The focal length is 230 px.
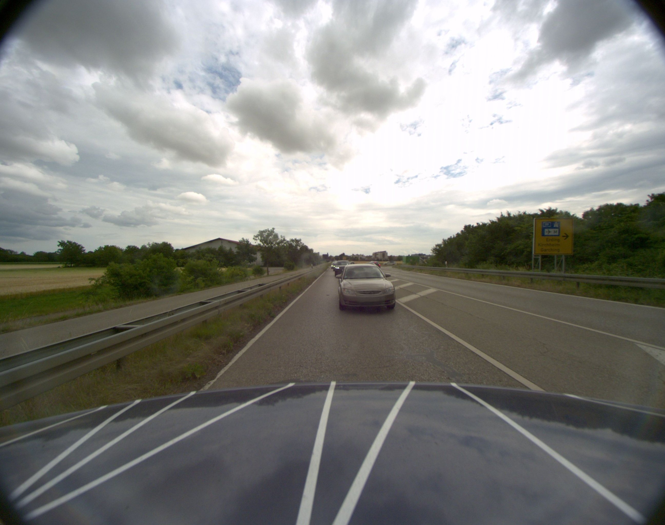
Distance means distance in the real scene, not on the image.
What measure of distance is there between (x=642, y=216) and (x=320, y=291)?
76.4ft

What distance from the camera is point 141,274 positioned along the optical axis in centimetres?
1169

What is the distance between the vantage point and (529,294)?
402 inches

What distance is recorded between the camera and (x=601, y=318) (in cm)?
599

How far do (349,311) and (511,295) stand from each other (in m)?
7.58

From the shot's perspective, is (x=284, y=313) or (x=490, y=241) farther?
(x=490, y=241)

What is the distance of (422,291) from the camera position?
39.8ft

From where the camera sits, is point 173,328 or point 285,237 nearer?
point 173,328

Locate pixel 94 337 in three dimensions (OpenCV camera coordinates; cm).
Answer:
(-578, 174, 563)

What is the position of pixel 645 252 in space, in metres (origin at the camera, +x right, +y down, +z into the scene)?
(19.10, -0.80, 14.30)

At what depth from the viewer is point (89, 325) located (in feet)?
22.1

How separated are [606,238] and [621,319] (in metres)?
18.0

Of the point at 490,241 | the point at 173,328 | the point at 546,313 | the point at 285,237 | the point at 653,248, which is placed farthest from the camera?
the point at 285,237

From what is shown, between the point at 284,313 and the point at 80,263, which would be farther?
the point at 80,263

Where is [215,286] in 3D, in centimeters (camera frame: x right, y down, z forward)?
(-877, 160, 1737)

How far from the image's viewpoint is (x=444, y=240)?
37641 mm

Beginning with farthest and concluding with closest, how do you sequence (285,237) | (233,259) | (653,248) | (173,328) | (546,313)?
(233,259) > (285,237) > (653,248) > (546,313) > (173,328)

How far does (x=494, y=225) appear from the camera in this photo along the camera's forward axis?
2611cm

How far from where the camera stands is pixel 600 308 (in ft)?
23.6

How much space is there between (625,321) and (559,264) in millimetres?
18286

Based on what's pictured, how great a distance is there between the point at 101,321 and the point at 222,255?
2579 inches

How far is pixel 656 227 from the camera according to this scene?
1517 cm

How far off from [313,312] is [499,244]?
26.2 m
